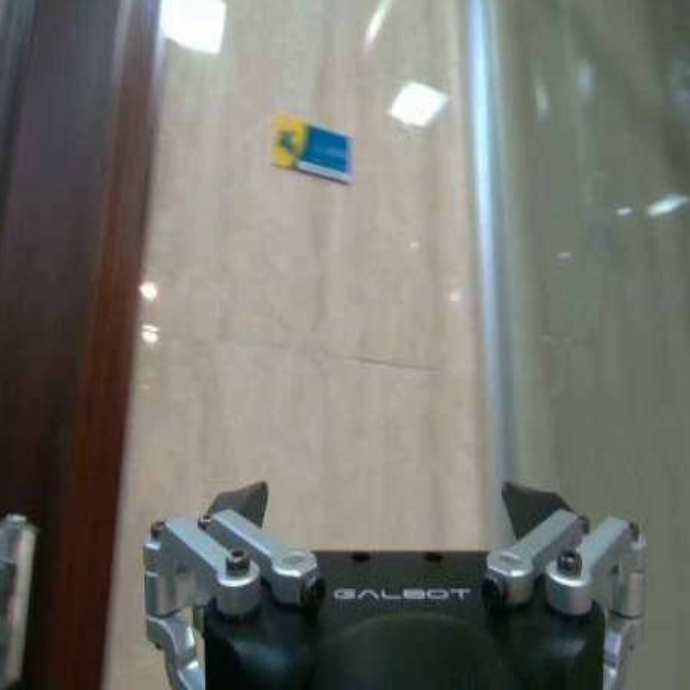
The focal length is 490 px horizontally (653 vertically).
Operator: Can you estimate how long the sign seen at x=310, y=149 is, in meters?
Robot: Approximately 0.116 m
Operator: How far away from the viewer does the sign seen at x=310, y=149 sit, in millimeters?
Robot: Approximately 742 mm
